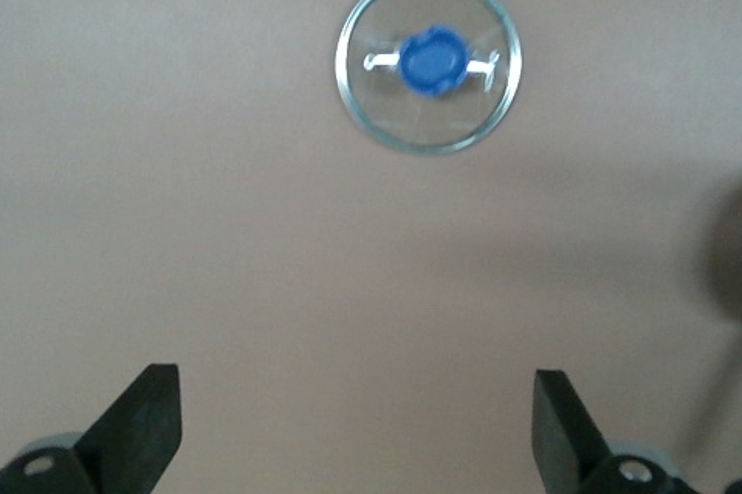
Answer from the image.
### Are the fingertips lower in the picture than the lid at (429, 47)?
Yes.

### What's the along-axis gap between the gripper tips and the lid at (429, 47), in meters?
The lid at (429, 47): 0.369 meters.

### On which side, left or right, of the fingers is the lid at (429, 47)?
For the lid at (429, 47), it's right.

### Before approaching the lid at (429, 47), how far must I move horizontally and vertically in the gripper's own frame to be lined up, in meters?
Go 0.040 meters to the right and 0.143 meters up.

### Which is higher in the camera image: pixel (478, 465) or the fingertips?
The fingertips are higher in the camera image.

